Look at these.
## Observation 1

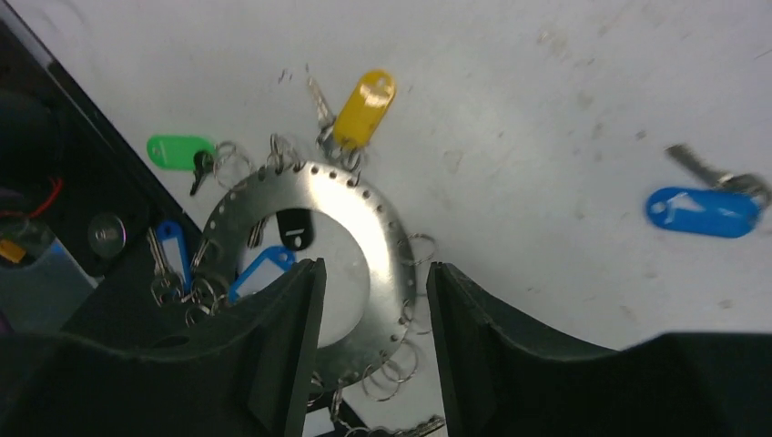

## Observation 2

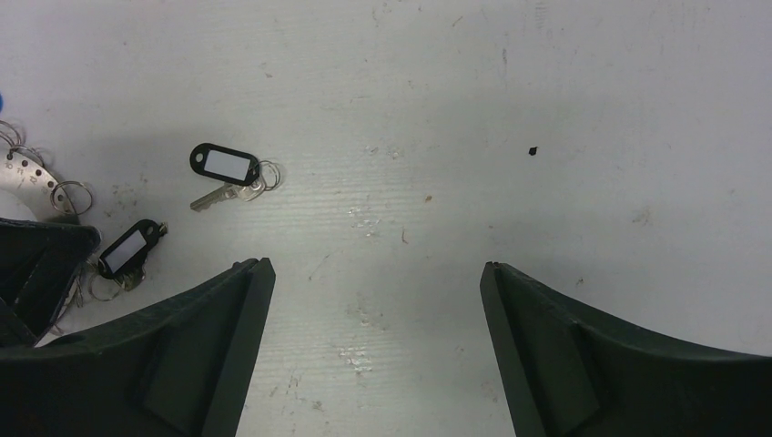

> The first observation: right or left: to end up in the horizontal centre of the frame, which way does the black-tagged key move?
Right.
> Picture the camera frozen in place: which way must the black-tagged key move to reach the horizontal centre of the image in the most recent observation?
Right.
